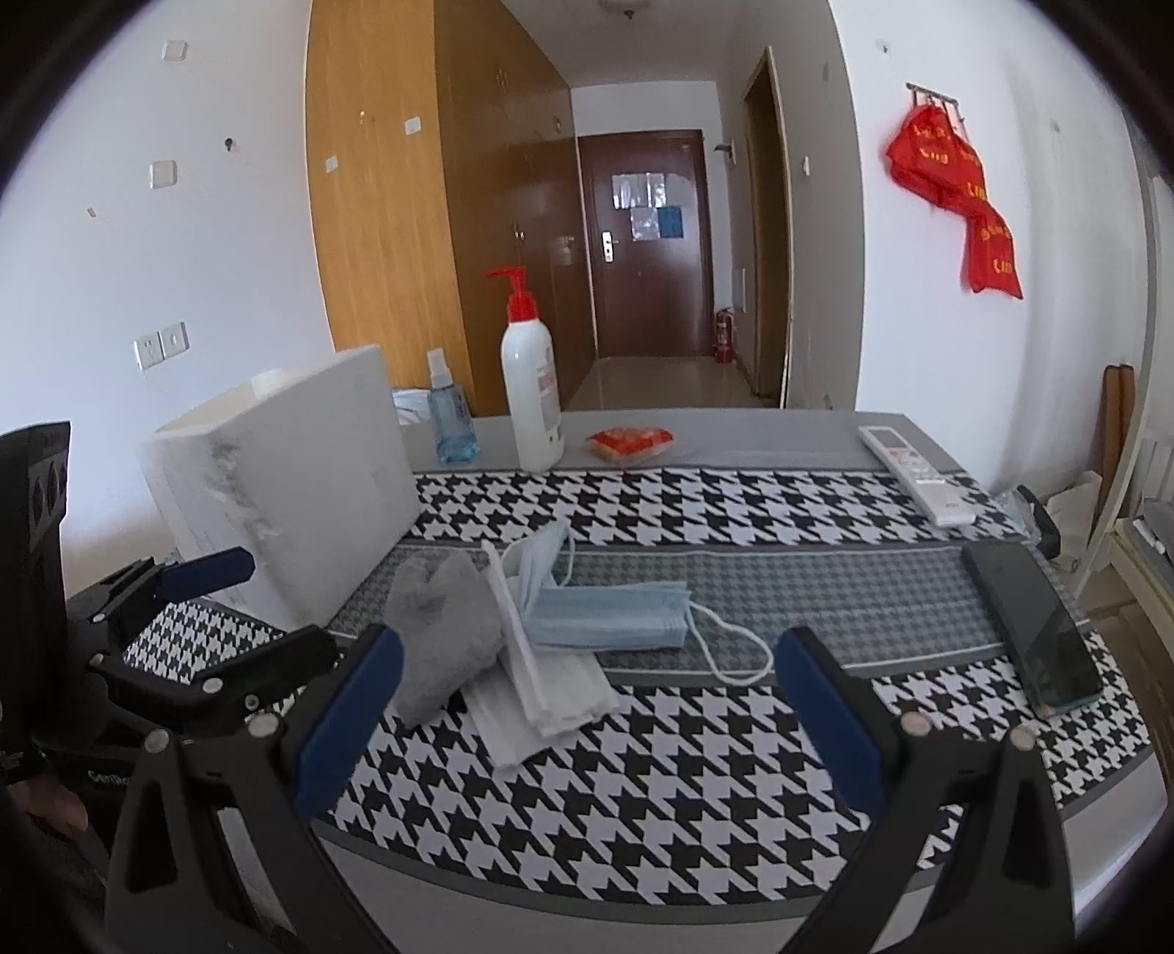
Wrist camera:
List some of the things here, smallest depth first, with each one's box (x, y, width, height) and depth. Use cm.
white tissue: [462, 545, 157, 223], 20.0 cm
blue face mask: [503, 521, 270, 164], 22.5 cm
gray cloth: [384, 551, 121, 176], 25.3 cm
white foam box: [139, 346, 281, 284], 25.5 cm
white remote control: [859, 426, 118, 102], 30.2 cm
white pump bottle: [489, 266, 76, 207], 38.8 cm
red snack packet: [586, 427, 88, 37], 44.1 cm
blue spray bottle: [427, 349, 53, 116], 47.6 cm
red fire extinguisher: [713, 309, 21, 55], 346.1 cm

